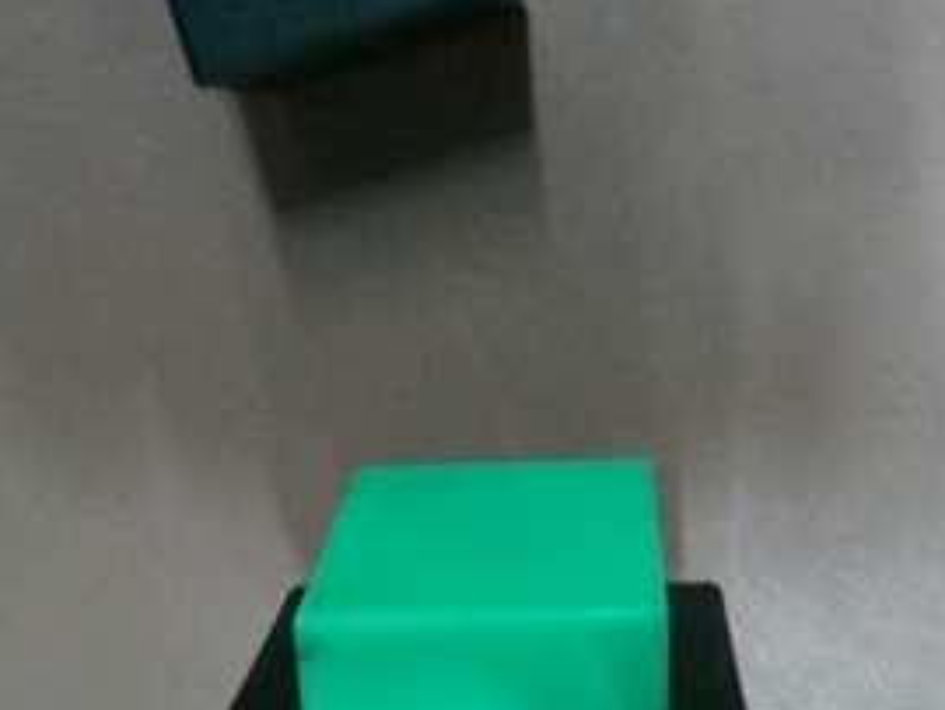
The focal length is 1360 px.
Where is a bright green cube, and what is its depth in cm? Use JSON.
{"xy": [488, 603], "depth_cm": 12.7}
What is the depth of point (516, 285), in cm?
17.6
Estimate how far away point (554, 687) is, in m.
0.125
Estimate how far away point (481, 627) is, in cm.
12.4
